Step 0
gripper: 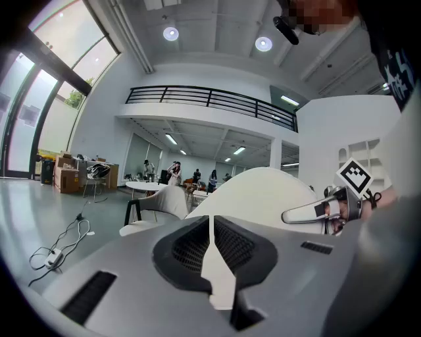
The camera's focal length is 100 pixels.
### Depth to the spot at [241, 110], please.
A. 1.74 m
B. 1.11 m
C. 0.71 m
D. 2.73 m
D.

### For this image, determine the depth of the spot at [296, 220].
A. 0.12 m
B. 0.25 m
A.

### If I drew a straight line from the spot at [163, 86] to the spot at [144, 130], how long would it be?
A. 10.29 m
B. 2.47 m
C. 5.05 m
B.

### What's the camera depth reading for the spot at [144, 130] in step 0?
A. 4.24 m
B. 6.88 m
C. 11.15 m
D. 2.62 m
A.

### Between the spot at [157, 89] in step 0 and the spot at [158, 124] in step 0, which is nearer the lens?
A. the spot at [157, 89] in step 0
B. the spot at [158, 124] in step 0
A.

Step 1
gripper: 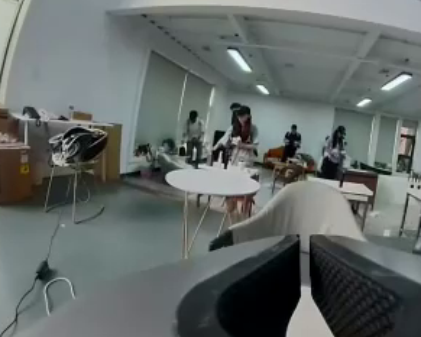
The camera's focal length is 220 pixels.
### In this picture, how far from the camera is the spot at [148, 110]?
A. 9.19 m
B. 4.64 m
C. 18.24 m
B.

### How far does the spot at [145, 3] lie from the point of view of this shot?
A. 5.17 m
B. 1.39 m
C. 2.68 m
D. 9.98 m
C.

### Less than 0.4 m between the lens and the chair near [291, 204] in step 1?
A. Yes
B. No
B.

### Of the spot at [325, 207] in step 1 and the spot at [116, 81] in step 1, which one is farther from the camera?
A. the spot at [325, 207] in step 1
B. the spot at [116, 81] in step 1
B.

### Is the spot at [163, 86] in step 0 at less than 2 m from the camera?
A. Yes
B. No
B.

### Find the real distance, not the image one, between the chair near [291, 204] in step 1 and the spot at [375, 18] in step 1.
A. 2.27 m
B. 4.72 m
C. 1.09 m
A.

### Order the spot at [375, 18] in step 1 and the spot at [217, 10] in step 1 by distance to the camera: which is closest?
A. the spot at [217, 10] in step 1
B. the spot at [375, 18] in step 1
B.

